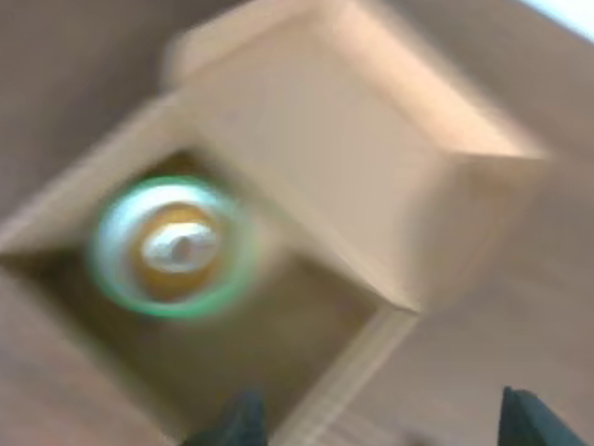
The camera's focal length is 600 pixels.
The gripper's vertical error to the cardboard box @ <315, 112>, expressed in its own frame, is 1.4 inches down.
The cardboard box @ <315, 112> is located 11.8 inches from the end effector's fingertips.
